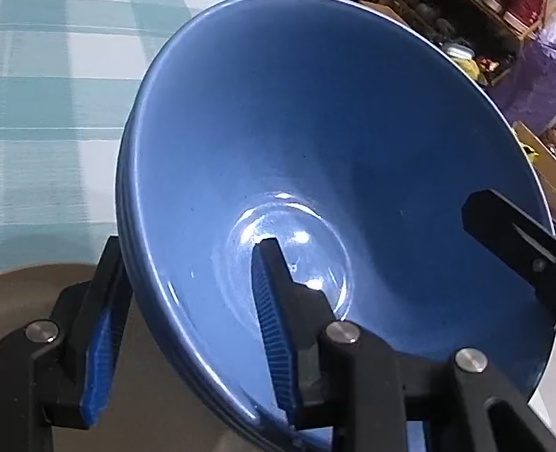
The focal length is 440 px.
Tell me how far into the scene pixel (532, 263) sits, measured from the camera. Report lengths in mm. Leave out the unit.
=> 149
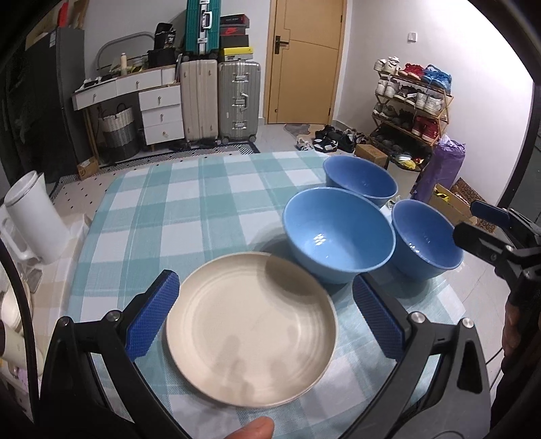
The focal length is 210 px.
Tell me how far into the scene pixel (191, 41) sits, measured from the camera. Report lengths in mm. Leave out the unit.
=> 1310
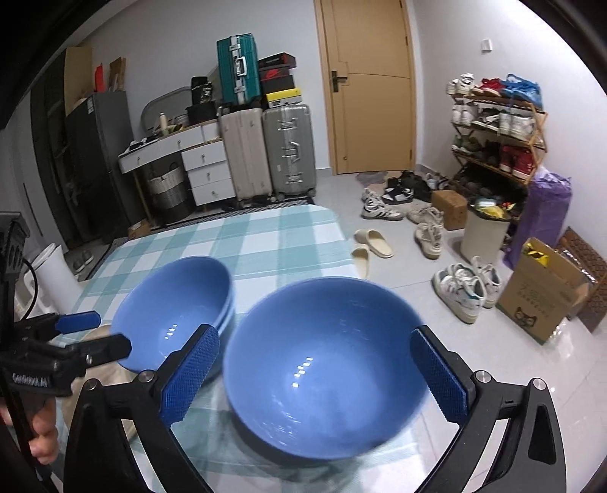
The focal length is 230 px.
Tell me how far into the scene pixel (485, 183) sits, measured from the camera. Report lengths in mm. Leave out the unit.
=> 1456
